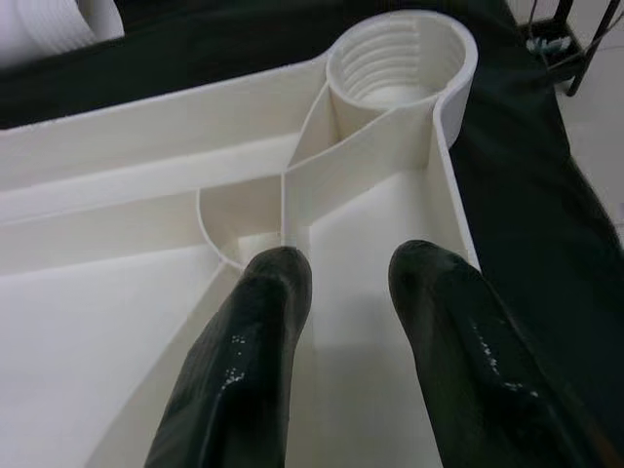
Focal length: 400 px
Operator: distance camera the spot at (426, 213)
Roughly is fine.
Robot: 15 cm
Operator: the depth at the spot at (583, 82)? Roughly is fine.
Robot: 102 cm
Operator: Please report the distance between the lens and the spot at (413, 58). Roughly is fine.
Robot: 16 cm
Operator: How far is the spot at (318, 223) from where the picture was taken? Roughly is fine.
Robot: 16 cm
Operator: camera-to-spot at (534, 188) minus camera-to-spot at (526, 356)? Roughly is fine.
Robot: 8 cm
